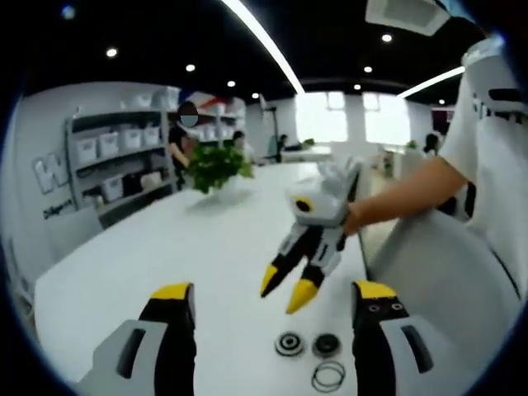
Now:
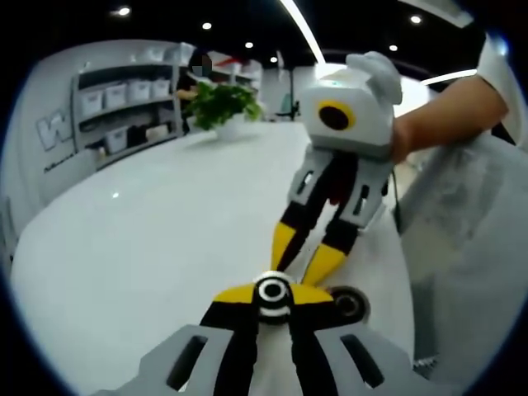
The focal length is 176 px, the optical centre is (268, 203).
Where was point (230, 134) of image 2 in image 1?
[226, 194]
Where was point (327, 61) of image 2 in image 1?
[306, 91]
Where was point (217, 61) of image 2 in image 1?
[202, 102]
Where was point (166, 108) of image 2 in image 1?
[157, 154]
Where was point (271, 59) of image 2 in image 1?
[253, 95]
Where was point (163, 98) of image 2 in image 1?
[154, 146]
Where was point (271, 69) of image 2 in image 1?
[253, 105]
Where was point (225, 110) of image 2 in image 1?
[221, 174]
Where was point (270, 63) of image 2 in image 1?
[252, 99]
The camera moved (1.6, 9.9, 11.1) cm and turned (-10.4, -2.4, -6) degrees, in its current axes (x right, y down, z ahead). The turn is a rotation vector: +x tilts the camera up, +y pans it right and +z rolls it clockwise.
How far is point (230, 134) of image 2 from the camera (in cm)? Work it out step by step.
Same point in image 1: (226, 194)
Lens distortion: too large to triangulate
Depth by eye ≈ 74.1 cm
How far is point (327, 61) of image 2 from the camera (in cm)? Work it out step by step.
Same point in image 1: (306, 91)
Lens distortion: too large to triangulate
Depth by eye ≈ 354.5 cm
